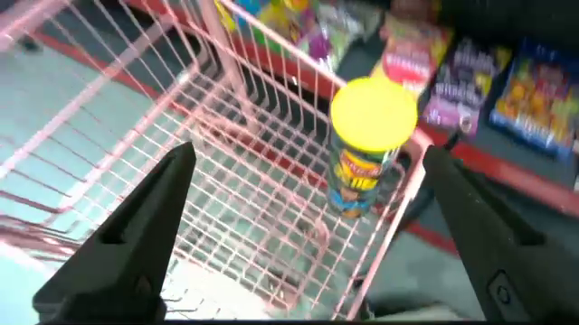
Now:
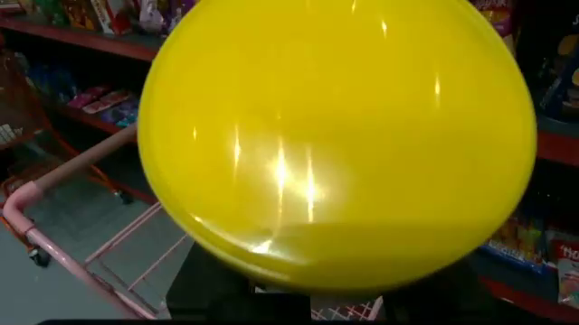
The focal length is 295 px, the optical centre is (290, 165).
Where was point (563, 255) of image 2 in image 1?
out of view
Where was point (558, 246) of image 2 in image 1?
out of view
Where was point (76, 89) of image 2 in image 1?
out of view
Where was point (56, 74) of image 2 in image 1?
out of view
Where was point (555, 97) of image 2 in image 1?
out of view
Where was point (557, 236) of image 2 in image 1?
out of view
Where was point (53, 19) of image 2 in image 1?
out of view
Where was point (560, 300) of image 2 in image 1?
out of view
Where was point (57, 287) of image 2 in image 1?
out of view
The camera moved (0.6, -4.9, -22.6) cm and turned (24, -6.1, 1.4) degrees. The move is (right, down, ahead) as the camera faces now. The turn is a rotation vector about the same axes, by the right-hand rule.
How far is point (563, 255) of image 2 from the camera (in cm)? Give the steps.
Same point in image 1: out of view, so can't triangulate
Depth by eye ≈ 70.3 cm
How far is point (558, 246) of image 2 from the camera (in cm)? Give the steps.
Same point in image 1: out of view, so can't triangulate
Depth by eye ≈ 72.3 cm
